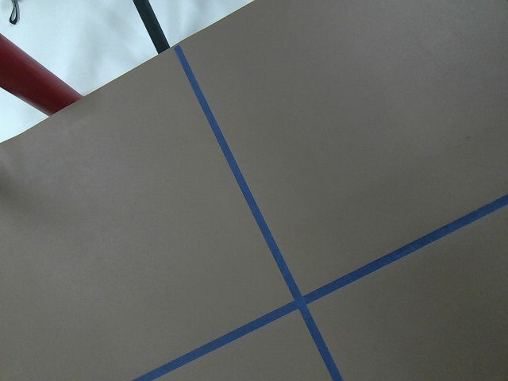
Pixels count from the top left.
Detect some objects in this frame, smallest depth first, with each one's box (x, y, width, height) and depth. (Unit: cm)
1. red cylindrical pole: [0, 34, 82, 81]; 52.3 cm
2. black pole: [133, 0, 37, 53]; 59.5 cm

